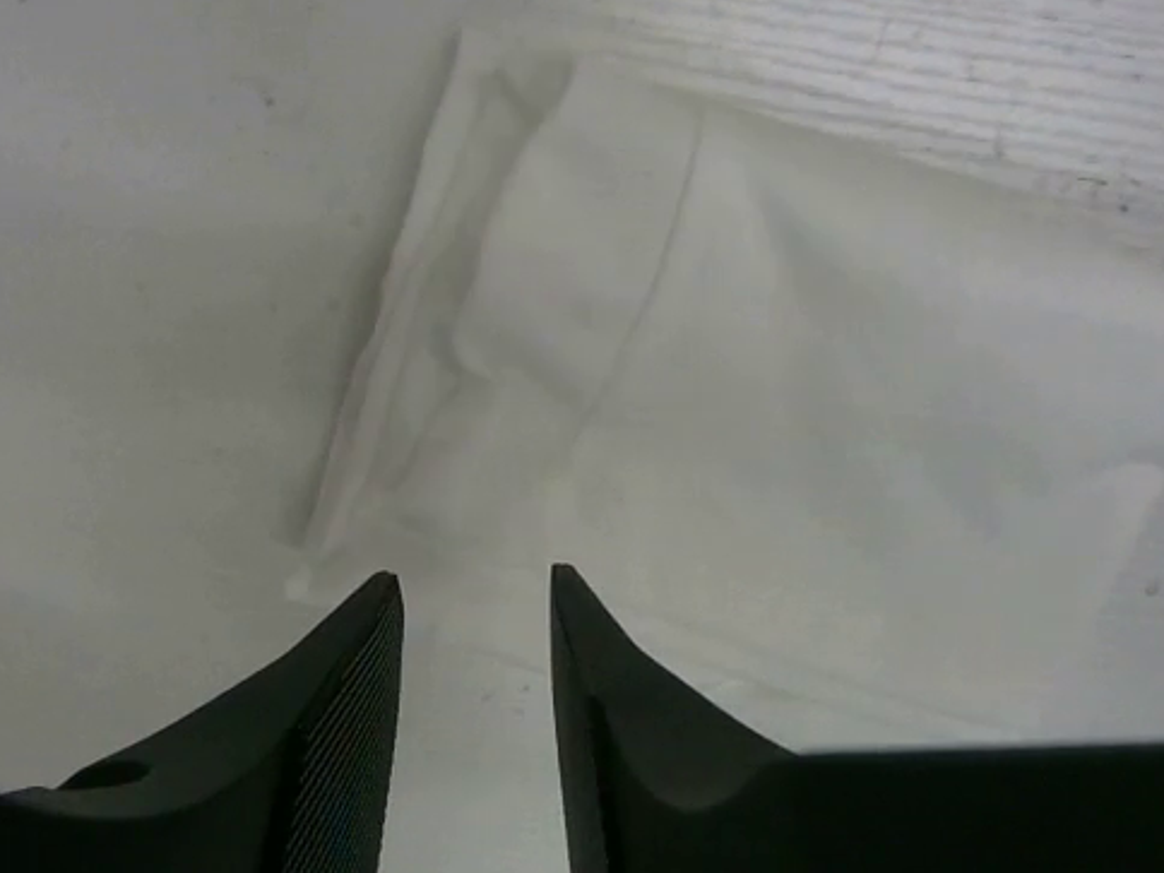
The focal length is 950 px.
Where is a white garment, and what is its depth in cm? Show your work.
Location: (850, 410)
Edge pixels: (382, 303), (1132, 539)
Span in the image = √((1132 − 382)² + (539 − 303)²) = 786 px
True span ≈ 17.9 cm
Depth = focal length × true span ÷ span in the image = 950 × 17.9 ÷ 786 = 21.6 cm
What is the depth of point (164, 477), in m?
0.223
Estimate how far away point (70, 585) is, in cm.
23.2
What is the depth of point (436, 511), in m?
0.221
